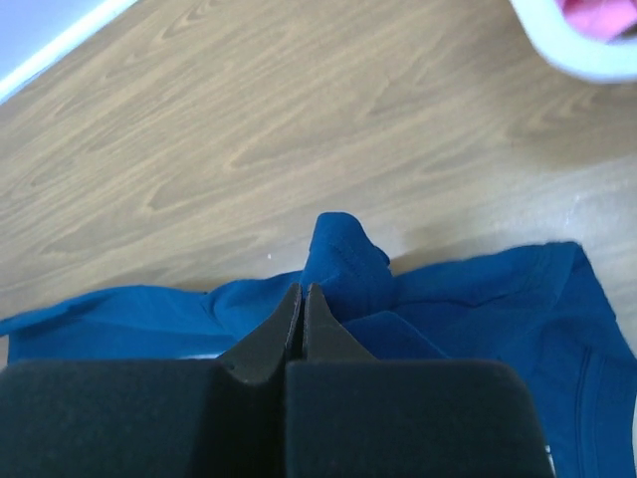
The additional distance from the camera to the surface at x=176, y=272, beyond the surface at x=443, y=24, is 9.0 cm.
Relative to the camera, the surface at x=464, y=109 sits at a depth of 27.1 cm.
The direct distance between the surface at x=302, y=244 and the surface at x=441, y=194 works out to 11.4 cm.
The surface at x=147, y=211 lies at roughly 39.6 cm from the camera.
